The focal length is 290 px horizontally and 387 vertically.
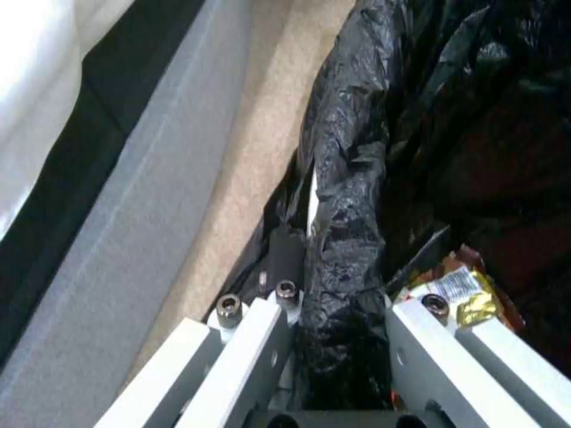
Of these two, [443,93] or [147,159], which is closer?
[443,93]

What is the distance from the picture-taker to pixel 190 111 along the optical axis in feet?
1.637

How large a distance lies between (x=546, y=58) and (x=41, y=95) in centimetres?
36.7

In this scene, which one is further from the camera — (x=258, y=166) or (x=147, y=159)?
(x=258, y=166)

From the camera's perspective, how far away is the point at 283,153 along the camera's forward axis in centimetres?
59.8

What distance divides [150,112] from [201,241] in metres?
0.193

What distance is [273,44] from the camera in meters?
0.755

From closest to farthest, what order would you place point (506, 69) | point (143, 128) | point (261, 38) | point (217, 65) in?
point (506, 69), point (143, 128), point (217, 65), point (261, 38)

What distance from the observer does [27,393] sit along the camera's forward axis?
0.322m

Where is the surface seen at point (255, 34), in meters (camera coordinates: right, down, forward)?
(-0.086, -0.369, 0.787)

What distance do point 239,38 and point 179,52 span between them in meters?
0.232

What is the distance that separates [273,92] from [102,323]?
48.7 centimetres

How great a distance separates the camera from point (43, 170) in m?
0.310

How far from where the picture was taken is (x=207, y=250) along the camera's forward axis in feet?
1.756

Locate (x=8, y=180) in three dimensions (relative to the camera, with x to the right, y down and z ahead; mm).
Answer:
(-235, -22, 242)

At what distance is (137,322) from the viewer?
0.458 metres

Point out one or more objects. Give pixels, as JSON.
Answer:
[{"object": "gold-brown wrapper", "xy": [470, 292]}]

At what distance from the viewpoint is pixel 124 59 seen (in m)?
0.389
